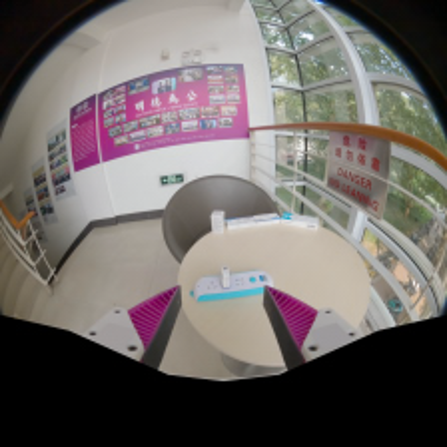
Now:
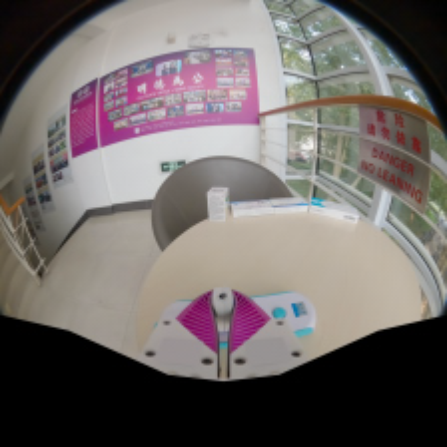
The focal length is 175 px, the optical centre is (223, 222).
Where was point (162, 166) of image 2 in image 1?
[162, 180]
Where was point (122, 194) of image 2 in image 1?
[125, 206]
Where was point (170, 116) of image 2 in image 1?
[167, 133]
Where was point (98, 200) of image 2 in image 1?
[102, 212]
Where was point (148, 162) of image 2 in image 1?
[148, 176]
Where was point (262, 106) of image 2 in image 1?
[251, 121]
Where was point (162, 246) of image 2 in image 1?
[174, 252]
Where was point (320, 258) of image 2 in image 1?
[282, 254]
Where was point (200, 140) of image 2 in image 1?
[196, 155]
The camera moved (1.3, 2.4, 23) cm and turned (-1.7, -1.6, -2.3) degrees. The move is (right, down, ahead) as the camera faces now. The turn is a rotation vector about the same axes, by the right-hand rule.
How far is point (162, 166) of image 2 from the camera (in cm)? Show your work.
In image 1: (162, 180)
Lens distortion: too large to triangulate
Depth by eye: about 212.5 cm
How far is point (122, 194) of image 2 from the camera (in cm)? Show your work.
In image 1: (125, 206)
Lens distortion: too large to triangulate
Depth by eye: about 226.0 cm
